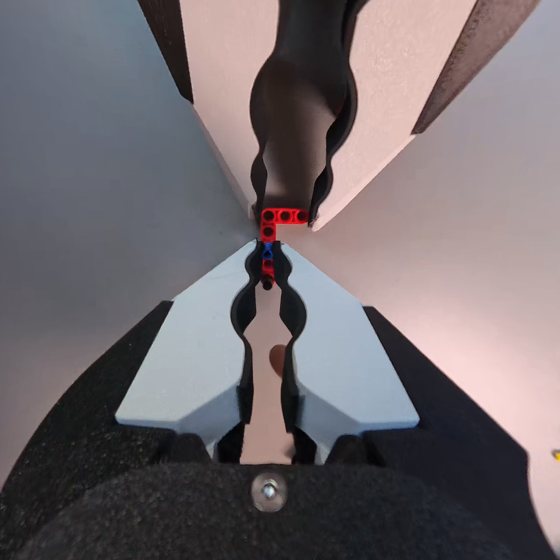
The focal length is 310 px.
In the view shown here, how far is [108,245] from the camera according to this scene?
6.30 inches

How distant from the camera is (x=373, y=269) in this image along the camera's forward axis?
0.538 ft

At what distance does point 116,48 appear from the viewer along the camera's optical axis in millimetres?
134

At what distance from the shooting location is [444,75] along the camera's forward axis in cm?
8.2

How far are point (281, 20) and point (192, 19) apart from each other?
23 millimetres

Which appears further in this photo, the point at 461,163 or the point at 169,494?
the point at 461,163

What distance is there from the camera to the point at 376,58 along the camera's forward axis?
3.13 inches

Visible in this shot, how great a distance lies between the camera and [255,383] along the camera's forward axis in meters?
0.18

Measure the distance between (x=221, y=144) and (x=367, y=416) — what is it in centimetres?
9.4

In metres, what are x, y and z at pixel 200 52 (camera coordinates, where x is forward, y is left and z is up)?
(0.083, 0.022, 0.062)

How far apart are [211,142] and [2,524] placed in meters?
0.11

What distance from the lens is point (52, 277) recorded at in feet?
0.54

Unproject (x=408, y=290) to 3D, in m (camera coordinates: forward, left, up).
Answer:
(0.167, -0.068, -0.006)

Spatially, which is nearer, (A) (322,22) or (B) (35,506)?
(B) (35,506)

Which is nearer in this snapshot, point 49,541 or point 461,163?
point 49,541

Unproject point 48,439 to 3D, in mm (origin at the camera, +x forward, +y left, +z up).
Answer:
(59, 45, -31)

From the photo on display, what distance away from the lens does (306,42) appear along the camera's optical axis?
5.27 inches

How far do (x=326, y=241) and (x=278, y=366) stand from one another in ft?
0.25

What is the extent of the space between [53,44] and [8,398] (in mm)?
196

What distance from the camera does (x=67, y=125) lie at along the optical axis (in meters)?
0.14

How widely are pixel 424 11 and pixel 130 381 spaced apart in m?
0.11
